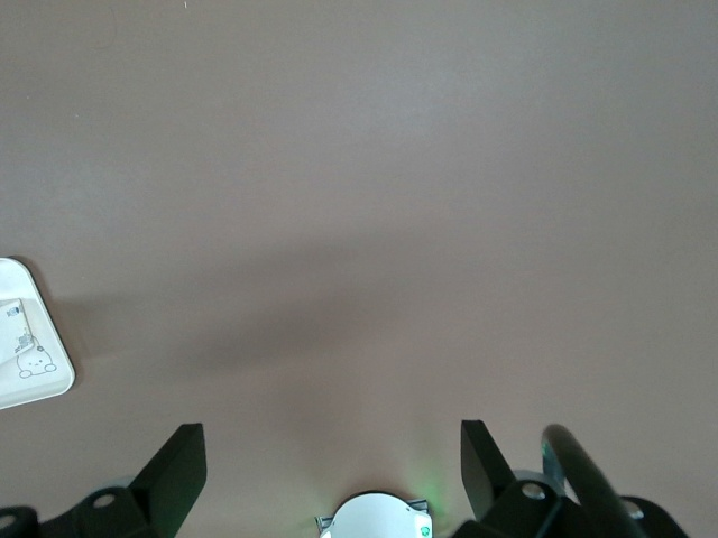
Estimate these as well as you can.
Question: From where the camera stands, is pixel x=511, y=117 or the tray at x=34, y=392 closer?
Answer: Measured from the camera, the closer of pixel x=511, y=117 and the tray at x=34, y=392 is pixel x=511, y=117.

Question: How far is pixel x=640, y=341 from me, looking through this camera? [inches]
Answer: Pixel x=640, y=341 sits 25.2in from the camera.

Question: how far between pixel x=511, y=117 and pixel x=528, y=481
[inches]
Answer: The distance of pixel x=511, y=117 from pixel x=528, y=481 is about 21.3in.

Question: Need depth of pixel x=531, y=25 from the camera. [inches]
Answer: From the lens, pixel x=531, y=25 is about 21.2in away.

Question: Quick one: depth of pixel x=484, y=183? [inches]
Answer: From the lens, pixel x=484, y=183 is about 23.1in away.

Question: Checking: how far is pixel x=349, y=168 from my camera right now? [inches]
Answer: The estimated depth of pixel x=349, y=168 from the camera is 23.0in.

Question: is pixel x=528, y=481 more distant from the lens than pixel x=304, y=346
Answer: Nope.

